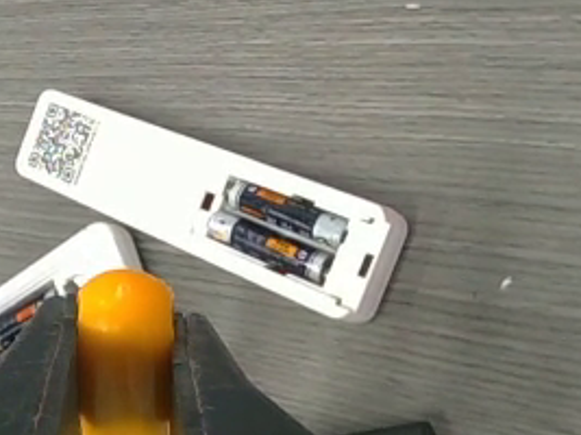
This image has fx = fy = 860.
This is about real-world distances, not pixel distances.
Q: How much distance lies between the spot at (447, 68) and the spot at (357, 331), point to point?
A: 8 cm.
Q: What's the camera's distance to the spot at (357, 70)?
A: 28 cm.
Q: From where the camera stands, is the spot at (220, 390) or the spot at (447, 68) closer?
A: The spot at (220, 390).
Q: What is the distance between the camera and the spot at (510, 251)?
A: 25 cm.
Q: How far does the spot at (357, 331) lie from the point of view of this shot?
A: 27 cm.
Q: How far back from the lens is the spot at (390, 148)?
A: 27 cm.
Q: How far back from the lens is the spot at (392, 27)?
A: 28 cm.
